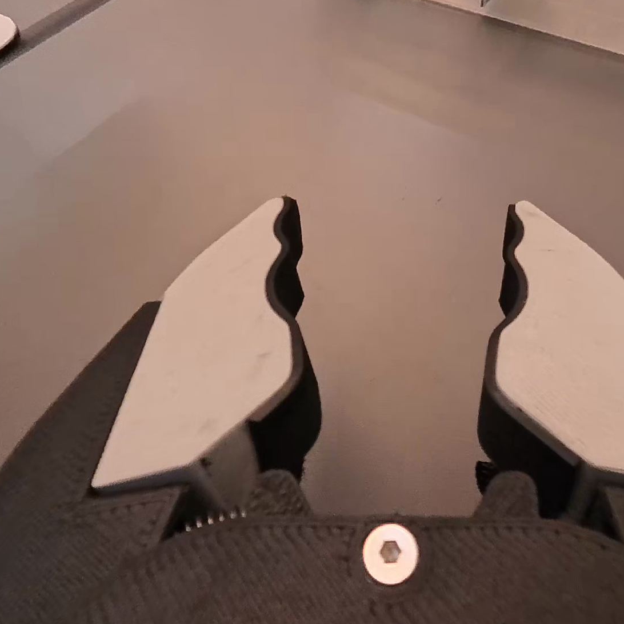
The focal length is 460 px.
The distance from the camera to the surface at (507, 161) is 217mm.
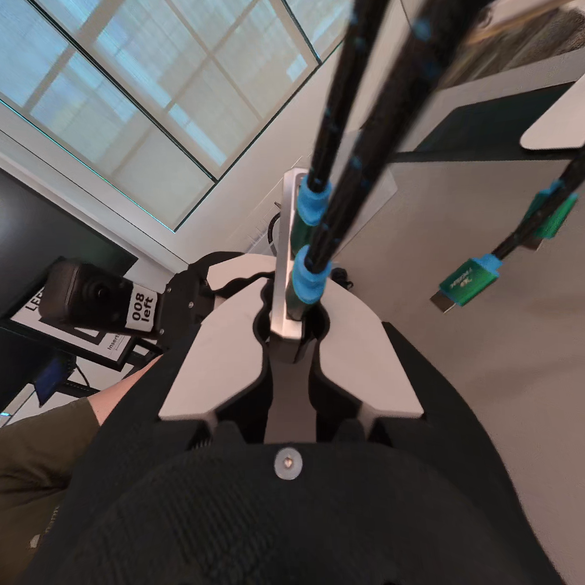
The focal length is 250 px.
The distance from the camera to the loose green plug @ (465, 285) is 137mm.
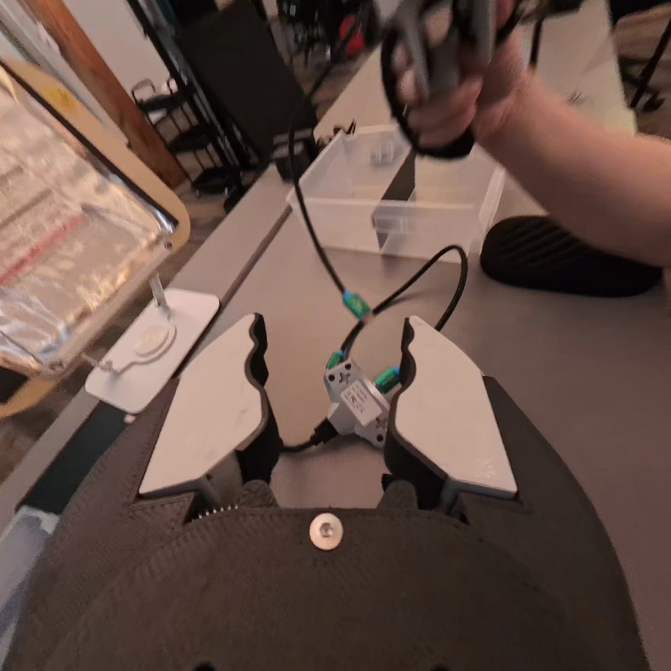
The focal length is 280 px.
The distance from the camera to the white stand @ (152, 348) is 467mm.
